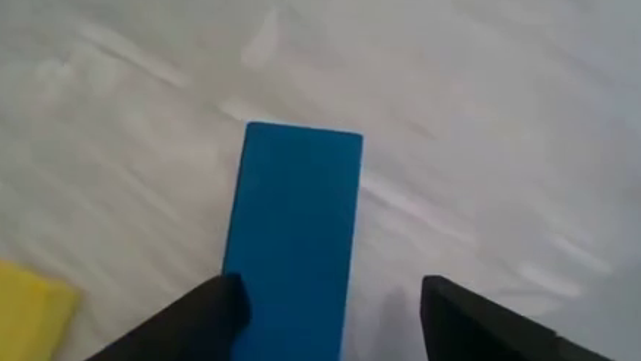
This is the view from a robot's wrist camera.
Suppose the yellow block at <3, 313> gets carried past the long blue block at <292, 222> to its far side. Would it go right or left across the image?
Right

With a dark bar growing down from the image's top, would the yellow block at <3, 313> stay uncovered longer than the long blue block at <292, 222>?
Yes

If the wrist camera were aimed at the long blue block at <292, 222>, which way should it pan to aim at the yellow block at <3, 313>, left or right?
Left

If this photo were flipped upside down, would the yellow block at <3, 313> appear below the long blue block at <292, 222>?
No

